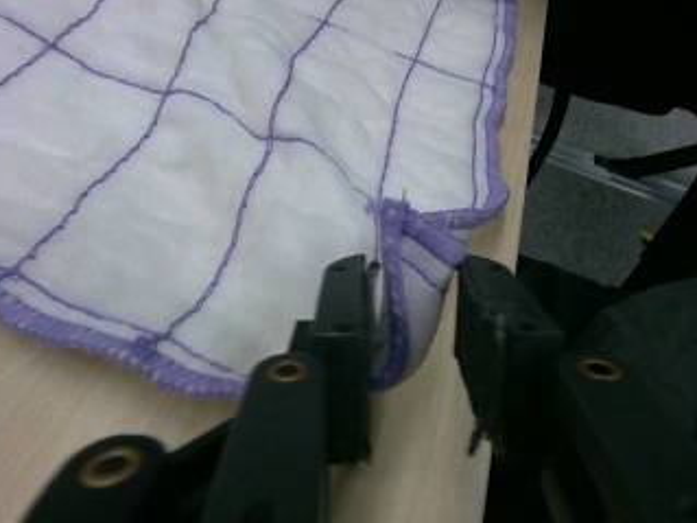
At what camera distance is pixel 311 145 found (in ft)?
0.538

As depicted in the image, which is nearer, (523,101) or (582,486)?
(582,486)

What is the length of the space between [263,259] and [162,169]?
2.02 inches

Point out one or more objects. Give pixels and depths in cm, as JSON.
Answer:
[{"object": "cloth", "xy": [184, 163], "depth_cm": 15.3}]

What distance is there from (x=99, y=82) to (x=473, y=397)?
0.519 ft

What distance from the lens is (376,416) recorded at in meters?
0.123

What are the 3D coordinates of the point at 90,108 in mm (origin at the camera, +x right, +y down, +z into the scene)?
(-83, -50, 158)

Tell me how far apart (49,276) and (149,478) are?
3.64 inches

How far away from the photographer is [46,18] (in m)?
0.175

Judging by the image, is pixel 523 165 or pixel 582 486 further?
pixel 523 165

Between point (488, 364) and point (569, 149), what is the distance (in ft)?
4.308

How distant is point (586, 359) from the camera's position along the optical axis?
0.067 m

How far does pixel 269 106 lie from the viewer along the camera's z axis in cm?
17.1

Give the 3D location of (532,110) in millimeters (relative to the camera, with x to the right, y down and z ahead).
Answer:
(85, -70, 213)

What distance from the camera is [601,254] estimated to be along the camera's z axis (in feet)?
3.540

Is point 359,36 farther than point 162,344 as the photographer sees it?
Yes

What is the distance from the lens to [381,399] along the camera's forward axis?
125mm

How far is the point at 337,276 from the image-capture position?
0.096 meters
